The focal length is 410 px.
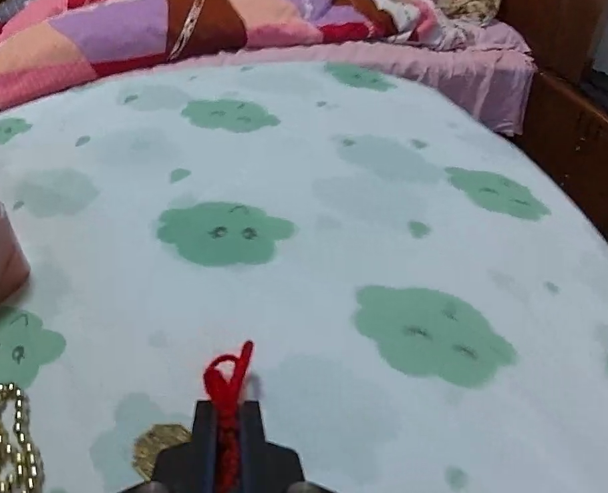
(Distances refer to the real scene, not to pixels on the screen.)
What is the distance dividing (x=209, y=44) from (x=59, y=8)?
445 millimetres

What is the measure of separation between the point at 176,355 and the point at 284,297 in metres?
0.050

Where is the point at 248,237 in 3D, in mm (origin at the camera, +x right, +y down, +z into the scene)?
(-26, -4, 192)

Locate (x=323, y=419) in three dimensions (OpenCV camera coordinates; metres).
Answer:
(0.008, 0.059, 0.132)

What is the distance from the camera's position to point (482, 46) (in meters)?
1.194

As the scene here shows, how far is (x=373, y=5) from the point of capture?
1060 millimetres

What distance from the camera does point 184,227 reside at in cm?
19.5

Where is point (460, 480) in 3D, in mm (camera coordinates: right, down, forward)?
(58, 76, 117)

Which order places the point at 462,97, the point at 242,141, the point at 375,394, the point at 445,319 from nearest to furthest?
the point at 375,394 → the point at 445,319 → the point at 242,141 → the point at 462,97

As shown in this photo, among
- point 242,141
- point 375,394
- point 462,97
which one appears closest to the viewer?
point 375,394

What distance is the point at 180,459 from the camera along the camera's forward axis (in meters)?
0.082

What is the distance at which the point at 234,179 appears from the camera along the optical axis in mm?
224

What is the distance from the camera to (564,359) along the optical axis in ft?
0.504

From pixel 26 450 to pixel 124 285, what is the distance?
83 millimetres

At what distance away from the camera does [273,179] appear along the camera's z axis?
8.88 inches

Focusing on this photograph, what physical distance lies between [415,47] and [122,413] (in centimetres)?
121.1

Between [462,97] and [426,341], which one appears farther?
[462,97]

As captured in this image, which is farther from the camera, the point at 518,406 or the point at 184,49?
the point at 184,49

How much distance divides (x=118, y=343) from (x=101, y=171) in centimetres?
12.9

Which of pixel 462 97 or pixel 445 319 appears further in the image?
pixel 462 97

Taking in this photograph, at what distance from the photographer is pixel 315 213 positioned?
0.207 metres

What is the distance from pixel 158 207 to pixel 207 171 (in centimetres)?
3.8

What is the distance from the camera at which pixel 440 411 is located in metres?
0.136
